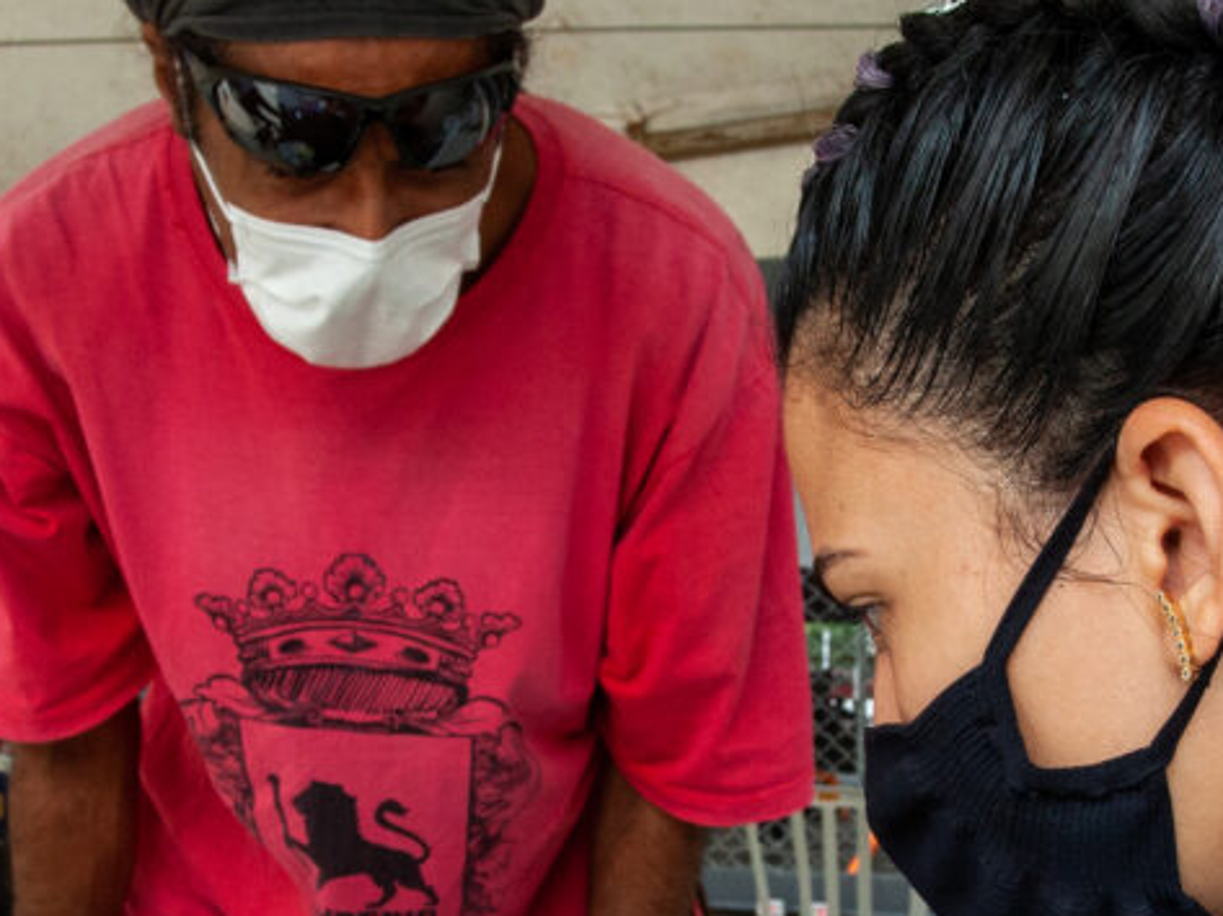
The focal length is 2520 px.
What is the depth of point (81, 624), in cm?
139.1
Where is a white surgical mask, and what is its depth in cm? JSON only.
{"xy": [350, 278], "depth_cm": 121.6}
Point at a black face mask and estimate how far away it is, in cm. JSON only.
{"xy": [1056, 847], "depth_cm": 84.4}
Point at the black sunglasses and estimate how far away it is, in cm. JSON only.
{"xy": [345, 120], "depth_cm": 116.2}
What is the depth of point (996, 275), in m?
0.78
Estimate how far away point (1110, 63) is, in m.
0.77
